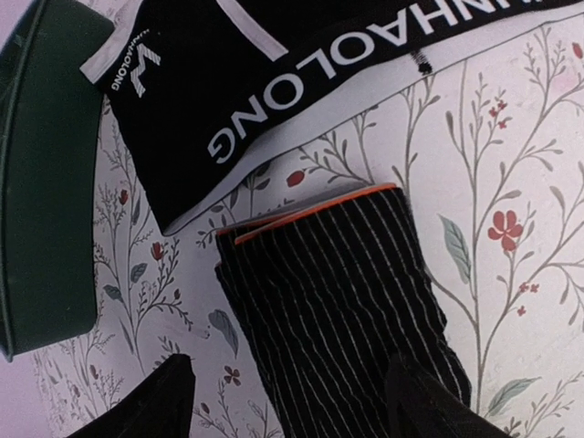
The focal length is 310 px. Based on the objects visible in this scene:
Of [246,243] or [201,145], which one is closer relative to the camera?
[246,243]

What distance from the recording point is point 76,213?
0.662 ft

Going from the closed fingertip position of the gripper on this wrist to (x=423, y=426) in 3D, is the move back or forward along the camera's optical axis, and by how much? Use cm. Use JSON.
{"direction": "back", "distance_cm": 3.0}

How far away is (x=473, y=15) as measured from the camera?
0.10m

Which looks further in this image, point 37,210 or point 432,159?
point 37,210

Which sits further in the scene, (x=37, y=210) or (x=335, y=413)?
(x=37, y=210)

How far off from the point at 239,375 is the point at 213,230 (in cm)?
8.1

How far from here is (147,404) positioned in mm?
62

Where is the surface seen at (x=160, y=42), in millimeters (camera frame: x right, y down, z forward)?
(-89, -119, 179)

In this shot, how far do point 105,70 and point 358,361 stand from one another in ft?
0.86

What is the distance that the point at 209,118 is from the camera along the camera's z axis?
0.16 metres

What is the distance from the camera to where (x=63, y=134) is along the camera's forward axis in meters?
0.19

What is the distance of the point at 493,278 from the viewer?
0.10 meters

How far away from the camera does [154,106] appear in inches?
7.23

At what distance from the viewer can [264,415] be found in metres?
0.15

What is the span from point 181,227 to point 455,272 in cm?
14.3

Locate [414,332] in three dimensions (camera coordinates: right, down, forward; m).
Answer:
(0.044, 0.041, 0.097)

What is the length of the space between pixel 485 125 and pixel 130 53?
0.761 ft

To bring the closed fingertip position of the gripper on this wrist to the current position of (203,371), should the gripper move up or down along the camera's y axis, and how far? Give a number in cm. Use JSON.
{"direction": "down", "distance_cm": 4.2}

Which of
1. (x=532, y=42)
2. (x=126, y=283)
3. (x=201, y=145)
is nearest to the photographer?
(x=532, y=42)

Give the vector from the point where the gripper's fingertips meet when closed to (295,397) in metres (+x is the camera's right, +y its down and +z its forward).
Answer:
(0.002, 0.026, 0.023)

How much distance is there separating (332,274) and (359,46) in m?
0.10

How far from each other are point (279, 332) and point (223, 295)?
0.173ft

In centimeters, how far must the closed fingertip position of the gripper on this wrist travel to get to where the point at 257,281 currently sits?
3.7

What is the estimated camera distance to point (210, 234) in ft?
0.53

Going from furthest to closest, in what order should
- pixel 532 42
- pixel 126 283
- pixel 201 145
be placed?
pixel 126 283 > pixel 201 145 > pixel 532 42

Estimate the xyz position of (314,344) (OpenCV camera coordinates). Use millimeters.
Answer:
(9, 49, 111)
